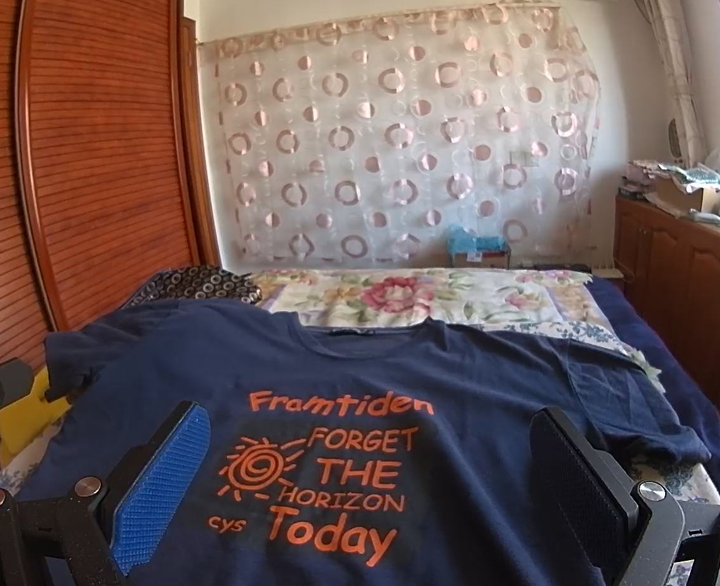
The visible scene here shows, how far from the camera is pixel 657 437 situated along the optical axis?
0.730ft

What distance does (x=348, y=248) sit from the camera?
7.357 ft

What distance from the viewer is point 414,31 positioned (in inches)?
67.95

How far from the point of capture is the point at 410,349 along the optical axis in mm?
451

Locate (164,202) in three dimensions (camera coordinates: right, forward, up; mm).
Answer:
(-675, 1195, 309)

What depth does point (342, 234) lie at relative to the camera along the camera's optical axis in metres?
2.222

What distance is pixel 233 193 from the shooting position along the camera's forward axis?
2240 mm

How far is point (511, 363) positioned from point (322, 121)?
6.365 feet

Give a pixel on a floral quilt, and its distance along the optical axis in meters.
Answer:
(417,298), 1.279 meters

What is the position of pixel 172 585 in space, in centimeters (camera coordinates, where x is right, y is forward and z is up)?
(-12.2, 17.6, -18.7)

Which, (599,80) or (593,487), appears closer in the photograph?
(593,487)

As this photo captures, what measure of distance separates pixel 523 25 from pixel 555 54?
231 mm

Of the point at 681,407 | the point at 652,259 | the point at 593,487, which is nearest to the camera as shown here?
the point at 593,487

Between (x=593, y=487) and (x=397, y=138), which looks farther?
(x=397, y=138)

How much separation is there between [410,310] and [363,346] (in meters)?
0.745

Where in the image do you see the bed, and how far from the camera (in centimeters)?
[651, 342], 82.9 centimeters

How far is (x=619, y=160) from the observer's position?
1724 millimetres

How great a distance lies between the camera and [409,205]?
2.095m

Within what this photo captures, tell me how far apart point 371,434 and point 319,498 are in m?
0.081
